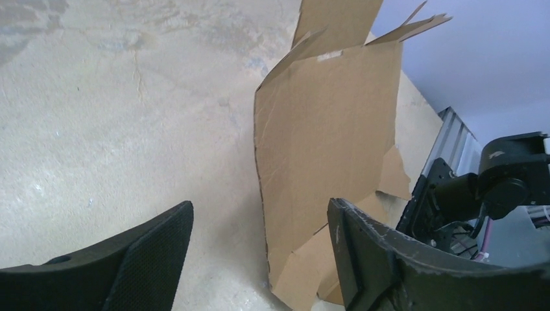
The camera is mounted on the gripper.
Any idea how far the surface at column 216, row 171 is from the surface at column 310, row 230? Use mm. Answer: 110
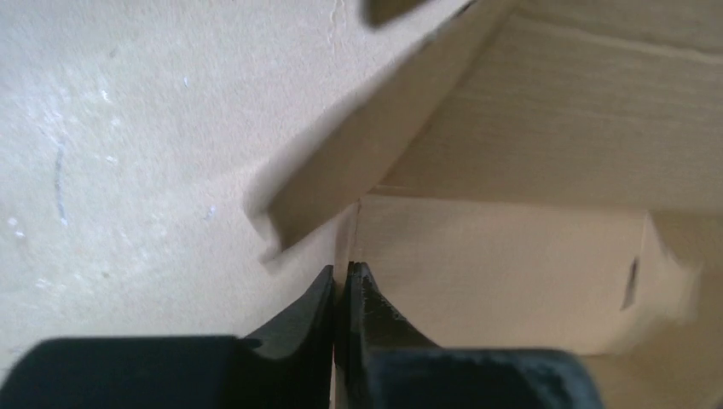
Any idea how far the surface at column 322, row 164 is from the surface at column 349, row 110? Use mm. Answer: 30
